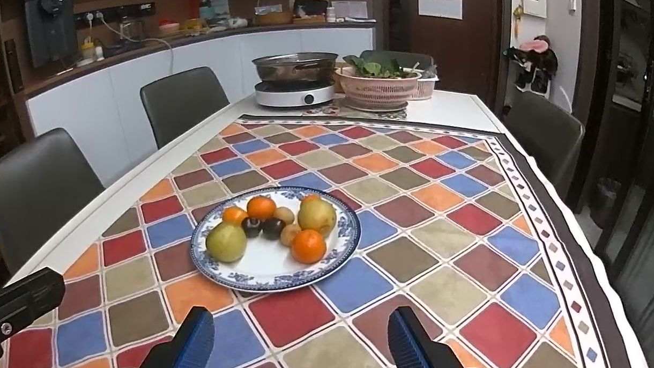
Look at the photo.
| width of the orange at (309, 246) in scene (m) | 0.040 |
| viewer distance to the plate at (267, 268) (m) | 0.378 |
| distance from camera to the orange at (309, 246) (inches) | 14.4 |
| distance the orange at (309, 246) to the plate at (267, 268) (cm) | 5.6 |
